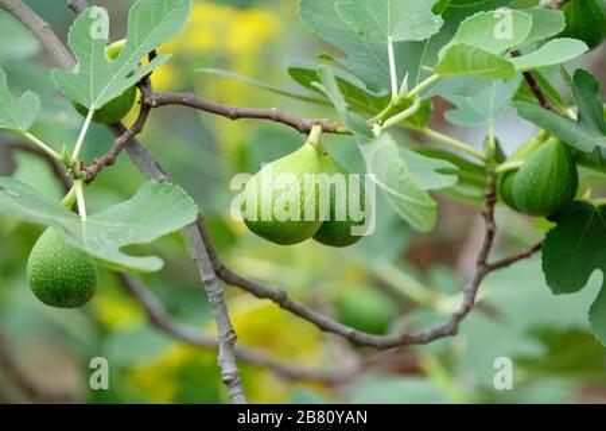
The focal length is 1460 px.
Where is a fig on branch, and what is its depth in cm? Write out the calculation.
Position in the image: (286, 197)
Edges: (265, 239), (310, 142)
Size in the image = √((310 - 265)² + (239 - 142)²) = 107 px
Actual size ≈ 4.9 cm
Distance = focal length · actual size / size in the image = 1460 · 4.9 / 107 = 66.9 cm
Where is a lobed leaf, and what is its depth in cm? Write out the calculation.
Position in the image: (493, 31)
Edges: (442, 49), (531, 23)
Size in the image = √((531 - 442)² + (49 - 23)²) = 93 px
Actual size ≈ 4.3 cm
Distance = focal length · actual size / size in the image = 1460 · 4.3 / 93 = 67.5 cm
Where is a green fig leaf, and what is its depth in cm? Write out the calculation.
Position in the image: (344, 84)
Edges: (287, 66), (385, 105)
Size in the image = √((385 - 287)² + (105 - 66)²) = 105 px
Actual size ≈ 5.8 cm
Distance = focal length · actual size / size in the image = 1460 · 5.8 / 105 = 80.6 cm
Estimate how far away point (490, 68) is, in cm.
66.8
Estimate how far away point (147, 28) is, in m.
0.71
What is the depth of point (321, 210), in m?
0.68
